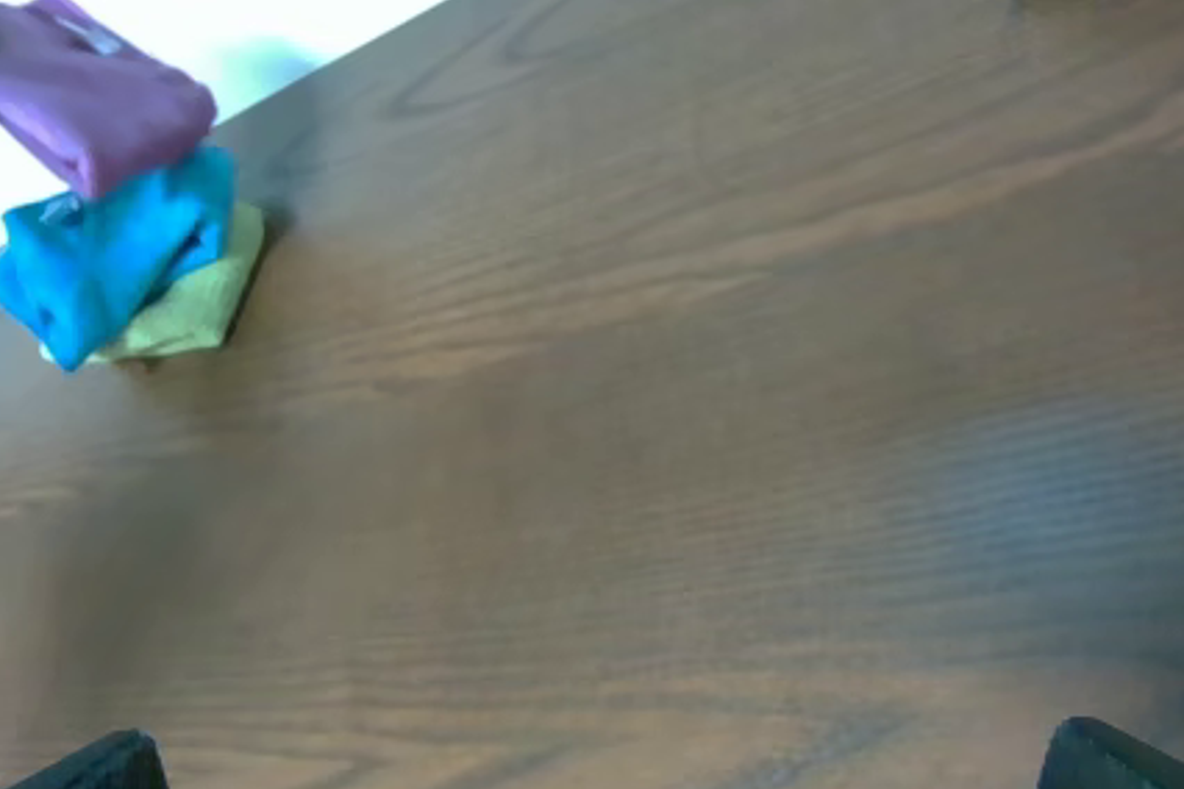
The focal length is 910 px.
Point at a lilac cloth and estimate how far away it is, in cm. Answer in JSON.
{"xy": [98, 106], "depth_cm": 48.0}
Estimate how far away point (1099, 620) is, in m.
0.243
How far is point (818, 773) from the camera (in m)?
0.261
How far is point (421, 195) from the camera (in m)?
0.520
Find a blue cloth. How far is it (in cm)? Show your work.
Location: (98, 251)
Edge pixels: (11, 314), (223, 151)
Apparent size = √((223 − 11)² + (314 − 151)²) = 267 px
Physical size ≈ 16.7 cm
Distance from the camera = focal length × physical size / apparent size = 910 × 16.7 / 267 = 56.9 cm
